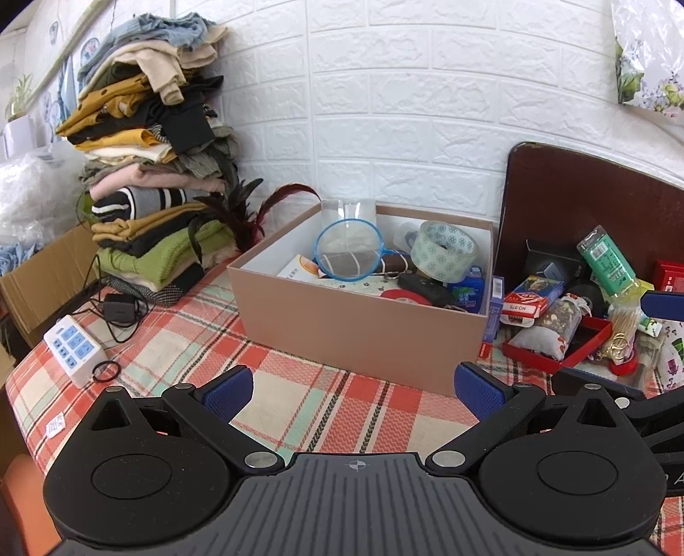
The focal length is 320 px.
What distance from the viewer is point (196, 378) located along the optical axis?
1.231 ft

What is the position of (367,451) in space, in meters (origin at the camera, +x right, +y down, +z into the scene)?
(0.012, 0.161, 0.292)

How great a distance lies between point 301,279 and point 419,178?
24.4 cm

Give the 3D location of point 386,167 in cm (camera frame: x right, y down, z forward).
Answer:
(5.1, -20.1, 49.3)

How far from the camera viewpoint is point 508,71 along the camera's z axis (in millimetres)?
339

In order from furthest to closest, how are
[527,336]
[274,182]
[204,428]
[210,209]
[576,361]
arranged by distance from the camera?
1. [274,182]
2. [210,209]
3. [527,336]
4. [576,361]
5. [204,428]

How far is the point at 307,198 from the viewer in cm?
56.3

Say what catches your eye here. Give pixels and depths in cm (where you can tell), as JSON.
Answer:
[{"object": "patterned tape roll", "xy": [443, 250], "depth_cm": 40.0}, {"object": "blue strainer", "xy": [349, 250], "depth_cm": 48.5}, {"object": "red-white pack", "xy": [532, 297], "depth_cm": 37.7}, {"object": "white power strip", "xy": [75, 351]}, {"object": "red tray", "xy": [554, 365]}, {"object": "green bottle", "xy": [609, 263], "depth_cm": 34.5}]

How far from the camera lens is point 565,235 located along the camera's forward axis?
1.376 feet

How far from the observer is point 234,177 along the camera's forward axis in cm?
53.0

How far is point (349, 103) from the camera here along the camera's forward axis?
1.477 feet

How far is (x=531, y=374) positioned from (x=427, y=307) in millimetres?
192

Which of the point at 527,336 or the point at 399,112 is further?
the point at 399,112

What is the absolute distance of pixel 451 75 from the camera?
0.374 metres

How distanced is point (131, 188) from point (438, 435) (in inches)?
22.76

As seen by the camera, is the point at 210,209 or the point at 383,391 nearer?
the point at 383,391

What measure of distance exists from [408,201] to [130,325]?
54.7 centimetres

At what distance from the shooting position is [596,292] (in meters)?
0.380
